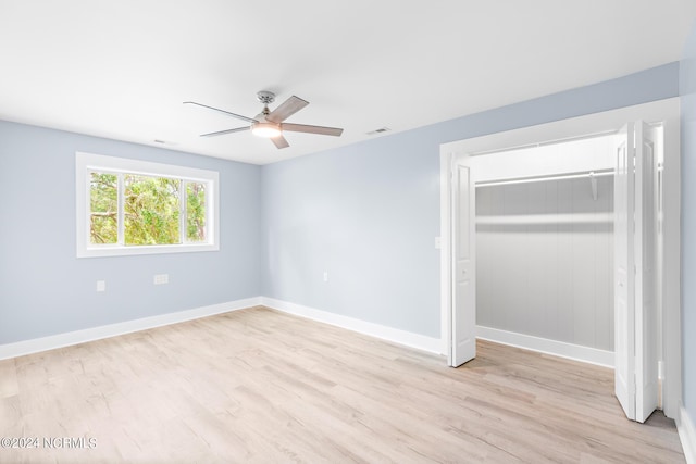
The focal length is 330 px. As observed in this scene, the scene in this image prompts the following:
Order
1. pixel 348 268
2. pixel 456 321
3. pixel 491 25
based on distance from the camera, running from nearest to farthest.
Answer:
pixel 491 25 → pixel 456 321 → pixel 348 268

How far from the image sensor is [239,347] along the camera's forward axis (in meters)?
3.76

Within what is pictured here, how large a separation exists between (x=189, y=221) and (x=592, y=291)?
17.4ft

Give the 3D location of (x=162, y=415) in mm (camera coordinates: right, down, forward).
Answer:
(-1349, 1337, 2391)

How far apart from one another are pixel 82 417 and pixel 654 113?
465 cm

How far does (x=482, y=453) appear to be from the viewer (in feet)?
6.48

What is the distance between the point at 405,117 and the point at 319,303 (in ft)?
9.41

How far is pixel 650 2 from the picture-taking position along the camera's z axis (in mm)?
1710

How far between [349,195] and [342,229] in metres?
0.50

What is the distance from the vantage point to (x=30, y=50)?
2.13m

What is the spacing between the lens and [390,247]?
4.02m

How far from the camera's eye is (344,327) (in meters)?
4.50

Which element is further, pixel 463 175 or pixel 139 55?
pixel 463 175

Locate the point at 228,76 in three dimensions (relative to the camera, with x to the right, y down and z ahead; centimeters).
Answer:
(-91, -118, 250)

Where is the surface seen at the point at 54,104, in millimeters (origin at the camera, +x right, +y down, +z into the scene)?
(-2710, -1176, 3037)

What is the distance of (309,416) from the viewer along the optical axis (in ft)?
7.80

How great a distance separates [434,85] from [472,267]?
185 cm

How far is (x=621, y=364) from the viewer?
8.02 feet

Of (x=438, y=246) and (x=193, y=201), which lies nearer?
(x=438, y=246)

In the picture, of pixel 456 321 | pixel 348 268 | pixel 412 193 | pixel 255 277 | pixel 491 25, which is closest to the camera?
pixel 491 25

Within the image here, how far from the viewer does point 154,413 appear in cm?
242

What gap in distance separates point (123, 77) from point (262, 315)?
142 inches

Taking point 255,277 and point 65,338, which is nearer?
point 65,338
